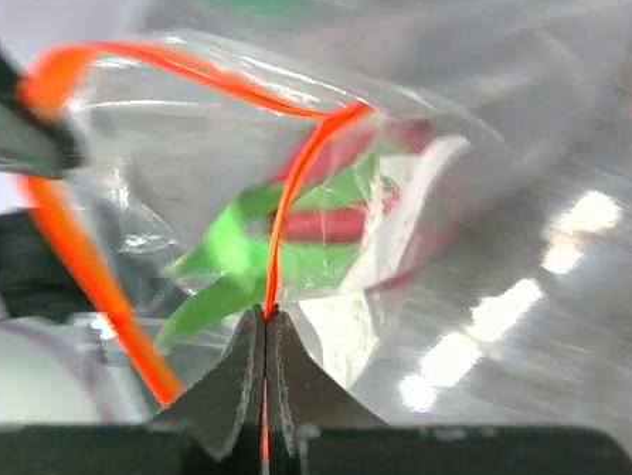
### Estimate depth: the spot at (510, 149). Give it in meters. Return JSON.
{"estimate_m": 0.321}

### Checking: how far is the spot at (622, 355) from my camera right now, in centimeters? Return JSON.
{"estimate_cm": 27.5}

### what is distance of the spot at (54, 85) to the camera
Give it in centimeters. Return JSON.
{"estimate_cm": 16.9}

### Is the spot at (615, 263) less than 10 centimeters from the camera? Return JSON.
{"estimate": false}

